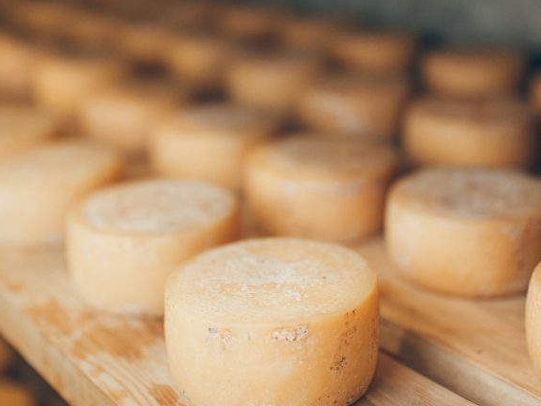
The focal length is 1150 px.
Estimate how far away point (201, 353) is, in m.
0.754
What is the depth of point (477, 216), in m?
0.865
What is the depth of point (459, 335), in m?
0.833
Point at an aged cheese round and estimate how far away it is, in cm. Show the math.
Position in the image: (273, 330)
Endpoints: (166, 341), (377, 320)
Apparent size = √((377 − 166)² + (341 − 320)²) = 212 px
Physical size ≈ 14.0 cm
Distance = focal length × physical size / apparent size = 1150 × 14.0 / 212 = 75.9 cm
